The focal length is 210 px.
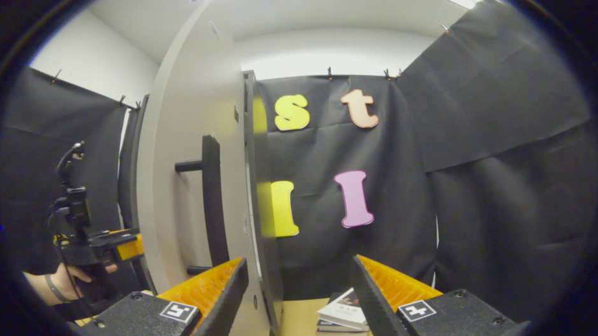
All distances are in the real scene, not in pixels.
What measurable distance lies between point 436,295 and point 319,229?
2.722ft

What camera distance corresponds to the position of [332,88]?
1.096m

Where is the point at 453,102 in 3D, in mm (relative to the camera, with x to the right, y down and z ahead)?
(619, -314, 600)

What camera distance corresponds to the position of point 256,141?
49.2 cm

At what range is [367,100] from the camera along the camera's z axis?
3.295 ft

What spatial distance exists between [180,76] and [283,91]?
3.367ft

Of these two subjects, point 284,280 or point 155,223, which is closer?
point 155,223

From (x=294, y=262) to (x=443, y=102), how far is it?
3.410 feet

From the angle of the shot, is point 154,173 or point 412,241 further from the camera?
point 412,241

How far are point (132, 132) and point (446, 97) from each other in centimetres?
167.1

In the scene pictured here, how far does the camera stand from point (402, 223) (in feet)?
2.598

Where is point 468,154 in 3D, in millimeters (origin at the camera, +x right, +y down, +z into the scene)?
(622, -71, 549)

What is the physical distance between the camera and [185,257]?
12.7 centimetres

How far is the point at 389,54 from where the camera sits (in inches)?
48.31

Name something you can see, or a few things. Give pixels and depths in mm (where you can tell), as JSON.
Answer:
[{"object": "dark door handle", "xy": [211, 200]}, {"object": "cabinet door", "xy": [187, 140], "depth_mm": 169}]

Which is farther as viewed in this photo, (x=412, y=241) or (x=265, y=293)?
(x=412, y=241)

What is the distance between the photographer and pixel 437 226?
70.7 centimetres

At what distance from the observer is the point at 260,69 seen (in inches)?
50.73
